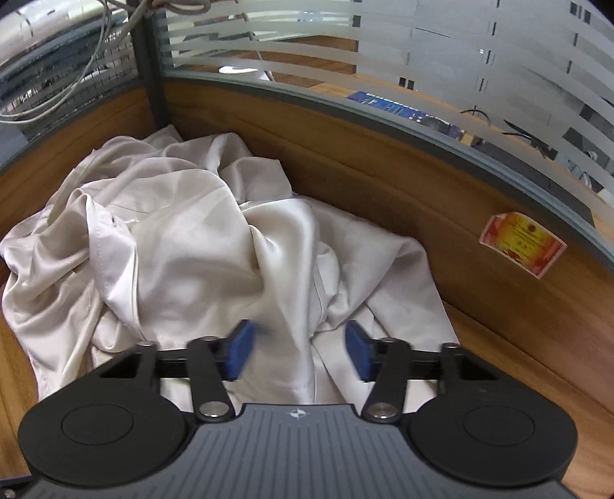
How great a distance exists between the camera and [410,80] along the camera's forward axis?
0.583 feet

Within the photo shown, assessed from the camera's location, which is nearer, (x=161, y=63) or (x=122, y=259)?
(x=122, y=259)

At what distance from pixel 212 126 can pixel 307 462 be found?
387 mm

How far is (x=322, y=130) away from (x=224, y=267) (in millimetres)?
161

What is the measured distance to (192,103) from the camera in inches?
12.94

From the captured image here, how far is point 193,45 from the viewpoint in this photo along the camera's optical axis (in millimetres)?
275

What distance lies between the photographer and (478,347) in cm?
21.5

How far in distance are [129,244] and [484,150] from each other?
0.267 m

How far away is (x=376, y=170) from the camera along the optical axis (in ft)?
0.790

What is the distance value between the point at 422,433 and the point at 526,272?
219 mm

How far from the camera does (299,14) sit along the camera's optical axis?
188mm

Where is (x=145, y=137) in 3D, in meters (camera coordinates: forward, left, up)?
(0.352, 0.228, 0.181)

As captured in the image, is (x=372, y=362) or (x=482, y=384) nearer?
(x=482, y=384)

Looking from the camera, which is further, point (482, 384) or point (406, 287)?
point (406, 287)

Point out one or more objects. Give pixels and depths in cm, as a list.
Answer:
- shirt (184,261): 17.2 cm
- wooden partition (384,184): 24.5 cm

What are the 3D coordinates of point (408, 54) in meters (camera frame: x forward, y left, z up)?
(0.164, -0.083, 0.156)

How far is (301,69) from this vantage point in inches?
8.98

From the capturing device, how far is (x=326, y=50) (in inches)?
7.97
